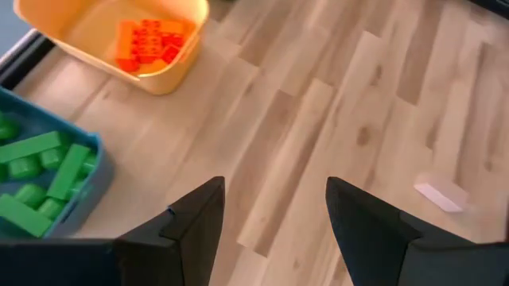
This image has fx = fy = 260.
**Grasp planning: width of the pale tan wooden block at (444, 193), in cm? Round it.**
About 4 cm, judging by the image.

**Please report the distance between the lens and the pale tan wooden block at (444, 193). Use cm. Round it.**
Roughly 36 cm.

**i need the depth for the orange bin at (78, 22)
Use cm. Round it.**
I'd estimate 38 cm.

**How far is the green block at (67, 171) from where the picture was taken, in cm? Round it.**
29 cm or so.

